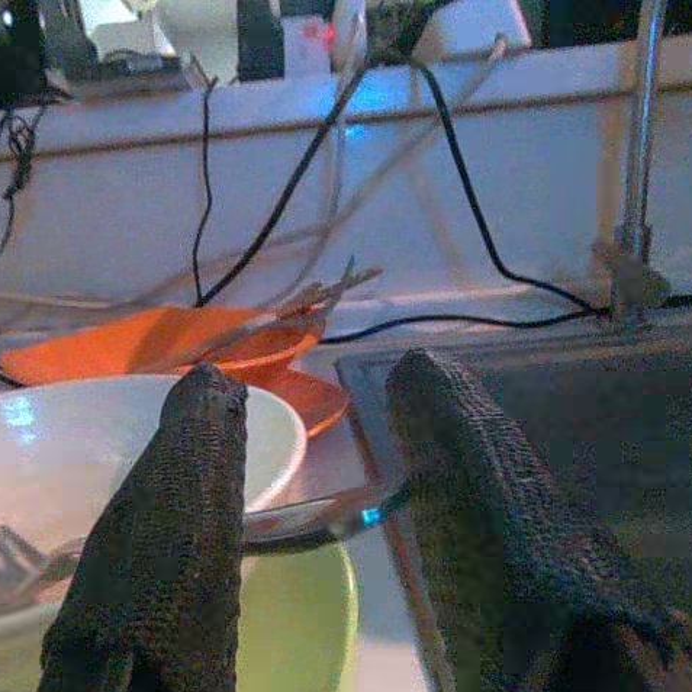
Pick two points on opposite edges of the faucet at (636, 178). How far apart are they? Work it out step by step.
Actual size ≈ 22.0 cm
Endpoints: (636, 45), (637, 325)
Size in pixels = √((637 - 636)² + (325 - 45)²) = 280 px
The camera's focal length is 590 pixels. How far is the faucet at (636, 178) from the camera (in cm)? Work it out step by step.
Distance from the camera = focal length · actual size / size in pixels = 590 · 22.0 / 280 = 46.4 cm
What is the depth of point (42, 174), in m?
0.512
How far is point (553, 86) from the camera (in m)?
0.479
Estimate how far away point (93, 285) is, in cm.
53.1
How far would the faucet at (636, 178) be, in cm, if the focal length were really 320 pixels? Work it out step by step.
Distance from the camera = focal length · actual size / size in pixels = 320 · 22.0 / 280 = 25.1 cm
